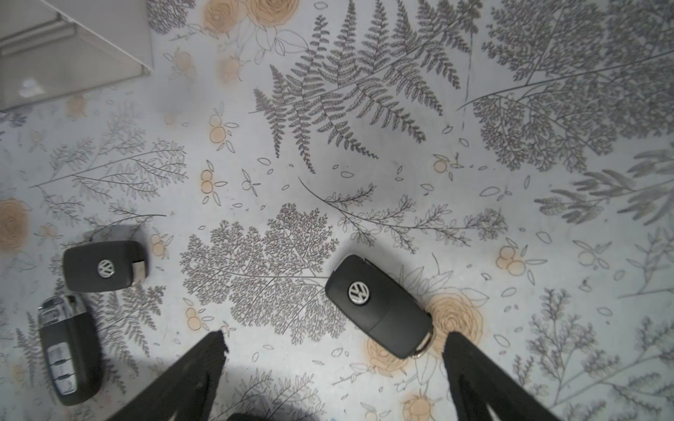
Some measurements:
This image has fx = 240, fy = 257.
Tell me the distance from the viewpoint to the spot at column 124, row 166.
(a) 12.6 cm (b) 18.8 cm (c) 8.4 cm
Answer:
b
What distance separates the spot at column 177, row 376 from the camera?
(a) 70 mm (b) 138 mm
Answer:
a
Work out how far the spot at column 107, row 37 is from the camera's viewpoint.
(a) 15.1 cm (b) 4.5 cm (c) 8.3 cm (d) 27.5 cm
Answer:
a
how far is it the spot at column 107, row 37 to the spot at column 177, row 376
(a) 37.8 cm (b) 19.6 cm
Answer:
b
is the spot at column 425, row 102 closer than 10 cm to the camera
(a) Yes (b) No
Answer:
b
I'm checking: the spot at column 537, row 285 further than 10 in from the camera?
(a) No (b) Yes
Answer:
a
